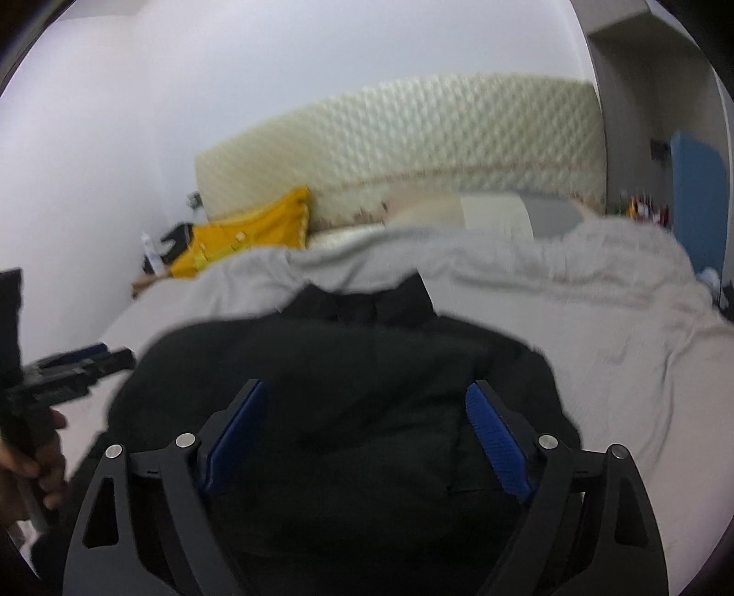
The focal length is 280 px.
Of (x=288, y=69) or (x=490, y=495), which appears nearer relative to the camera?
(x=490, y=495)

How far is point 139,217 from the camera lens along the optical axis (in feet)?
3.845

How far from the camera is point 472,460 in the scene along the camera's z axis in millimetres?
142

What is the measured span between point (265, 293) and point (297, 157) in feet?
2.214

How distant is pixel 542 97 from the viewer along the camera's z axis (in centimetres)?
60.5

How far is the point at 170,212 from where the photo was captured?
4.388 feet

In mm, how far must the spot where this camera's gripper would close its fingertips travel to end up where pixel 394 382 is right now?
62

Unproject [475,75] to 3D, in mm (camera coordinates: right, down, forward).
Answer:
(368, -766, 644)

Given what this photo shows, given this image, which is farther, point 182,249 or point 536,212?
point 182,249

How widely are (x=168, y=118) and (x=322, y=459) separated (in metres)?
1.765

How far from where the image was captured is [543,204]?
1.975ft

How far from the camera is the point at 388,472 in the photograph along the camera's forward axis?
142 millimetres

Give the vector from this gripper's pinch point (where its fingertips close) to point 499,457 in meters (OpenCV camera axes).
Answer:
(0.042, 0.011, -0.056)

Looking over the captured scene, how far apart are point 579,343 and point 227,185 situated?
1317 millimetres

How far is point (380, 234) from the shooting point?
22.90 inches

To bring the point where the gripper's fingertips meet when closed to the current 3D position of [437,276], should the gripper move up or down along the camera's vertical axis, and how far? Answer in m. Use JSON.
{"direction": "up", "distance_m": 0.092}

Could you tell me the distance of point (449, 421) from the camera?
16.3 centimetres

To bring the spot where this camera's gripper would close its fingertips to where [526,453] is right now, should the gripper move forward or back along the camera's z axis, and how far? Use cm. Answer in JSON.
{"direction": "back", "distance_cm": 6.7}

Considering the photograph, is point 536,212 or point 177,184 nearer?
point 536,212

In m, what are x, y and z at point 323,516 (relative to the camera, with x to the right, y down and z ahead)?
(-0.024, 0.119, 0.127)

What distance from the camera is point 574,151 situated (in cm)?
66.5

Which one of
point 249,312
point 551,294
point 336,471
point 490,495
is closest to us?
point 490,495

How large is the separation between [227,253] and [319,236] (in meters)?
0.345

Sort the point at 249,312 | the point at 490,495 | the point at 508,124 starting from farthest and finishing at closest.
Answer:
the point at 508,124
the point at 249,312
the point at 490,495

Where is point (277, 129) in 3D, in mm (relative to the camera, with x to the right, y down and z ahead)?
(-340, -694, 904)

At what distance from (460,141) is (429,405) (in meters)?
0.909

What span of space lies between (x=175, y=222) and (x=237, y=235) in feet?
2.598
